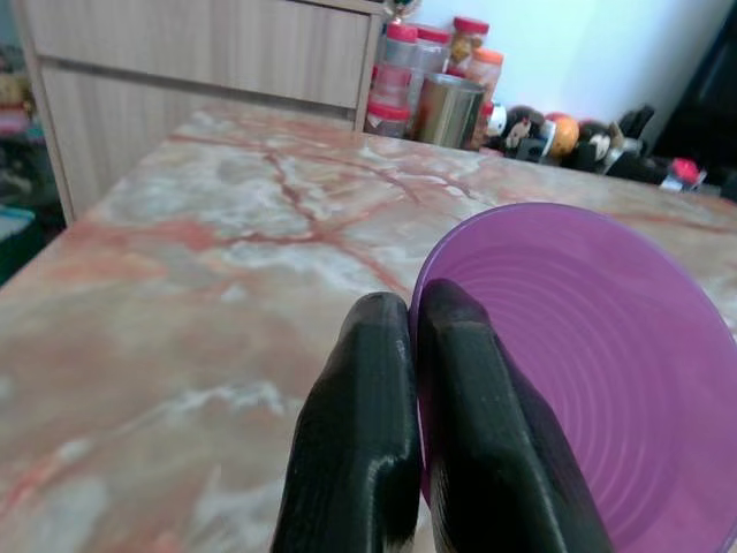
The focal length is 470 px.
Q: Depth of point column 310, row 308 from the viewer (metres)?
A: Close to 0.353 metres.
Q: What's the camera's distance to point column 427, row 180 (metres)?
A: It's 0.619 metres away.
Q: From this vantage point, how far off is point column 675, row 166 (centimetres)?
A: That's 124.8 centimetres.
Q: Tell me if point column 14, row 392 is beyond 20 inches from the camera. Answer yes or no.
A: No.
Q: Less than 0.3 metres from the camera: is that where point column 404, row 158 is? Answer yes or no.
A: No.
